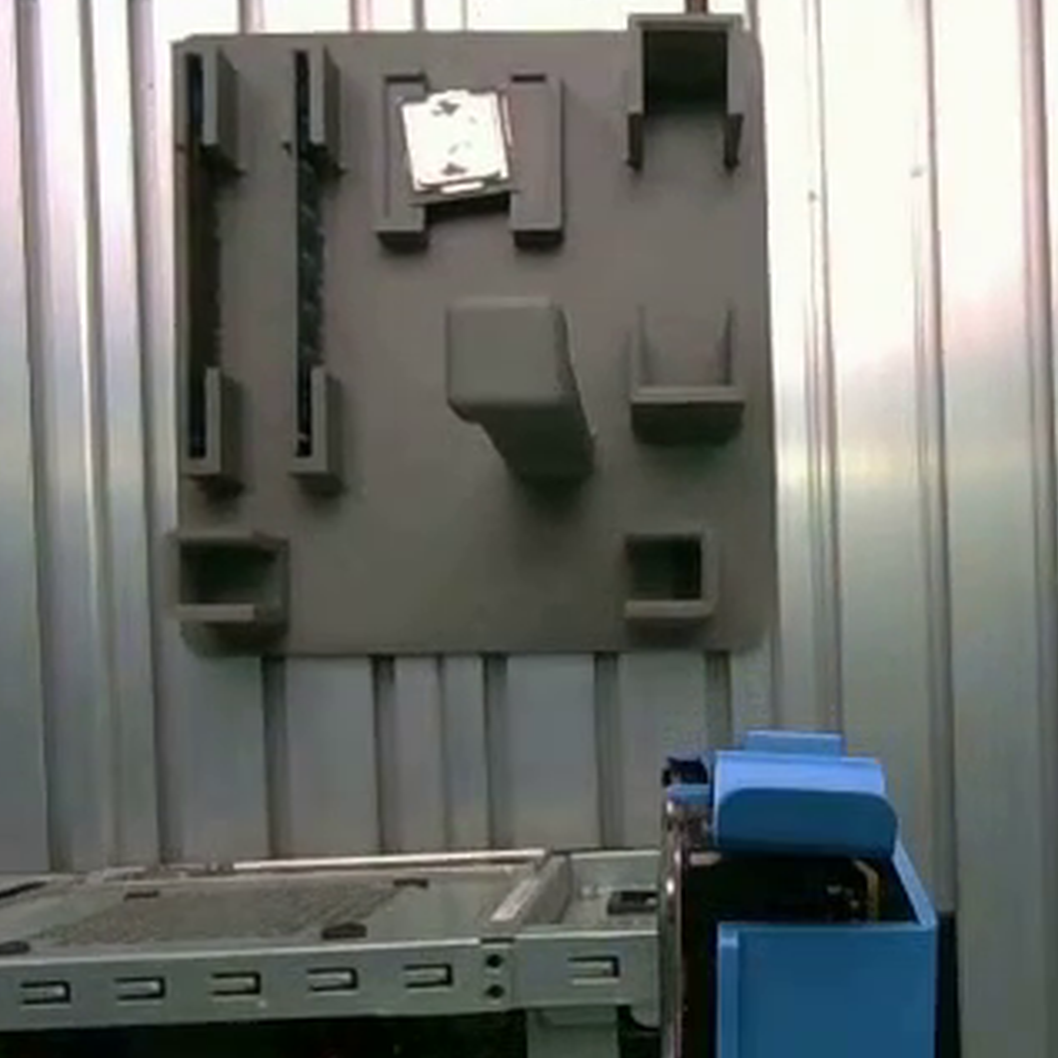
<question>Measure the width of the grey holder tray located at (475,251) from the image. A rough figure will do. Tell me briefly.</question>
<answer>20cm or so.</answer>
<question>How far does the camera sit from the grey holder tray located at (475,251)? A rough figure will do. Tell me briefly.</question>
<answer>Estimated at 46cm.</answer>
